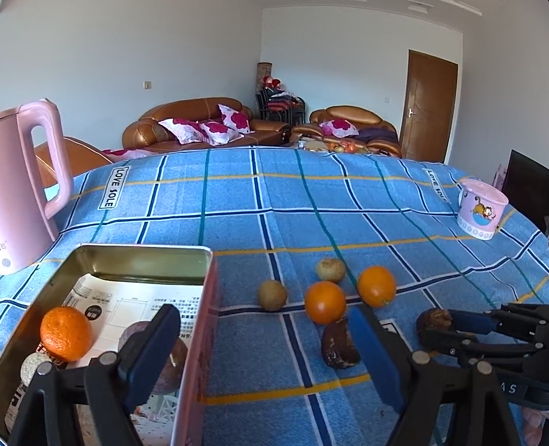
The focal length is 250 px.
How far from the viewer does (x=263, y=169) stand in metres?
0.393

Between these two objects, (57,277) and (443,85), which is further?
(443,85)

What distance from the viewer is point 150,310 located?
18.6cm

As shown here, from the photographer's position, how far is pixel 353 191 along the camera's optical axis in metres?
0.397

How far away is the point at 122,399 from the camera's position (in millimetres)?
47

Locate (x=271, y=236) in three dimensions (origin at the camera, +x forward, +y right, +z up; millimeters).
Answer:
(293, -3, -16)

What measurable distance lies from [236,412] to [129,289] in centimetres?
15.4

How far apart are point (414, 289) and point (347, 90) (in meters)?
4.186

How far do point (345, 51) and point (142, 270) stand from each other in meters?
4.433

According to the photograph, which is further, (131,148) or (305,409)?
(131,148)

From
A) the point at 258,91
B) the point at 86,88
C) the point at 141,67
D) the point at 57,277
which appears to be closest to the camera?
the point at 57,277

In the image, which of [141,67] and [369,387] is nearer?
[369,387]

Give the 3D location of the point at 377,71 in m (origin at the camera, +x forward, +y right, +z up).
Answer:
(3.238, 1.693, 2.492)

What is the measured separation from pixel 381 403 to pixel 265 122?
11.758 ft

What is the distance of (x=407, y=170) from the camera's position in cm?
45.0

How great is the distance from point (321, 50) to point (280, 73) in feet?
2.768

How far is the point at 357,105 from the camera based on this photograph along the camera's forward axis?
361.5 cm

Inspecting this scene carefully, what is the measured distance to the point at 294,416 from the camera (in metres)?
0.120

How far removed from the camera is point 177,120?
6.796 ft

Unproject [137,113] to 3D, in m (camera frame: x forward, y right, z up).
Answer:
(2.135, -1.413, 1.186)

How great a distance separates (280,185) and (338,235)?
0.122 metres

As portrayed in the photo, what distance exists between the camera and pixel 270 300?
7.60 inches

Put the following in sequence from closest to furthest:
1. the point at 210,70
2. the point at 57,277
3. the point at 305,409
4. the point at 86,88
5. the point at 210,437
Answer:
the point at 210,437, the point at 305,409, the point at 57,277, the point at 86,88, the point at 210,70
